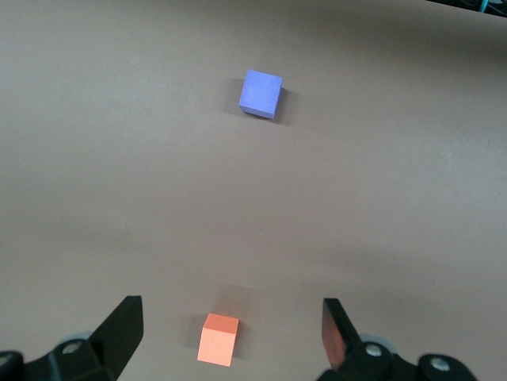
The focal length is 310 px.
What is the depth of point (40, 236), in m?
0.604
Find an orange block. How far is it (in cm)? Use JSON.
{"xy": [219, 333], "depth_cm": 54.7}
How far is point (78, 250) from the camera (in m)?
0.604
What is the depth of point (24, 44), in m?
0.572
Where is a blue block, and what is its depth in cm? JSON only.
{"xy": [261, 91], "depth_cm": 49.9}
